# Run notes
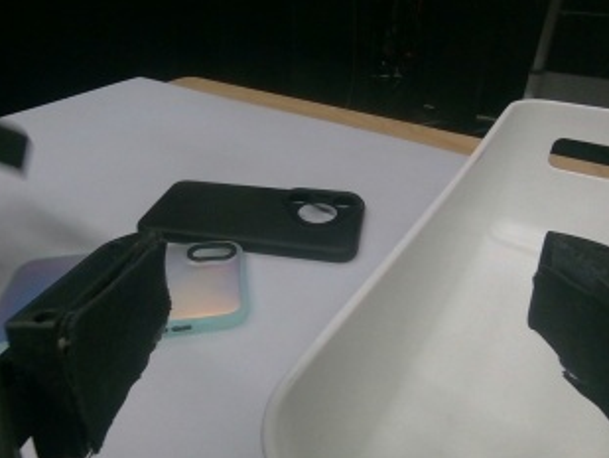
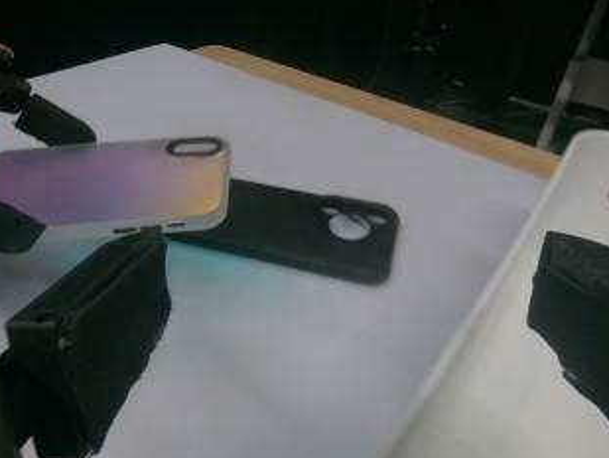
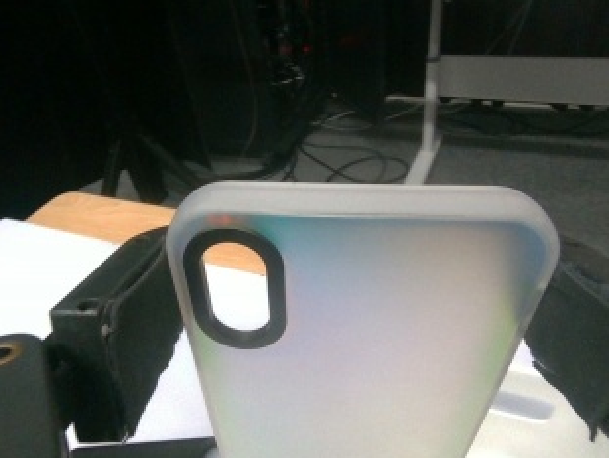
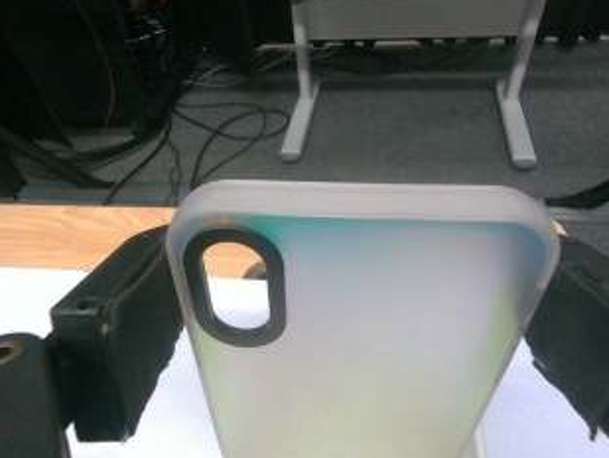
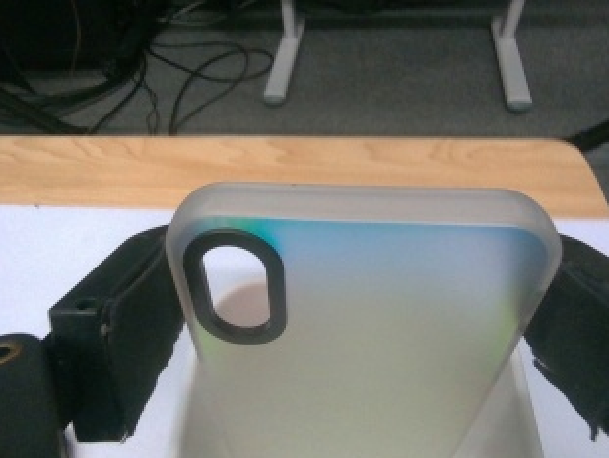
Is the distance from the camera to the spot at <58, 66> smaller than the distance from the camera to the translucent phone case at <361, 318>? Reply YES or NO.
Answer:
NO
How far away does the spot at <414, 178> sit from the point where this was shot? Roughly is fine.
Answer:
0.32 m
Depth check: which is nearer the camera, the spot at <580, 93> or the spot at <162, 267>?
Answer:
The spot at <162, 267>
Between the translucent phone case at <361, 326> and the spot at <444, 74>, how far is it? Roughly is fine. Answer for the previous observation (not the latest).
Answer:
1.88 m
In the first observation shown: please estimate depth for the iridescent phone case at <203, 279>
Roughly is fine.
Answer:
0.27 m
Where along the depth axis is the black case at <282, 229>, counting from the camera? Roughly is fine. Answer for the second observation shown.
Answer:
0.30 m
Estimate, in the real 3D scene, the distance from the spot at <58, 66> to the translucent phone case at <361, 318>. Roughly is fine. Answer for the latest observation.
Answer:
1.60 m
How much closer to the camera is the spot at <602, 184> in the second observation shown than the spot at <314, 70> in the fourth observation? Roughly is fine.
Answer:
1.62 m
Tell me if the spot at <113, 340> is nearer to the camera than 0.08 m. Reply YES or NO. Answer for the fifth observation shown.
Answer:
YES
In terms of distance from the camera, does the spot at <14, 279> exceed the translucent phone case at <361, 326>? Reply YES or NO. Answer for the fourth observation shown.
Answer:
YES
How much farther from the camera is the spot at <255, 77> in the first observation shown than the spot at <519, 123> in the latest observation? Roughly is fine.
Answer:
0.34 m
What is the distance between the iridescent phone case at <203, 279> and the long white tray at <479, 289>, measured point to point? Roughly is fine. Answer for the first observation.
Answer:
0.17 m
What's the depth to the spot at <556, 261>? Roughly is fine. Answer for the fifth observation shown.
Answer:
0.07 m
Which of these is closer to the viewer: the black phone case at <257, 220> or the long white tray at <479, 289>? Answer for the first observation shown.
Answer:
The long white tray
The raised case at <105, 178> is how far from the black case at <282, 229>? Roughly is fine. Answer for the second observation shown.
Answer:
0.12 m
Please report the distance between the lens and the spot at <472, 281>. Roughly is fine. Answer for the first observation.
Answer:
0.27 m
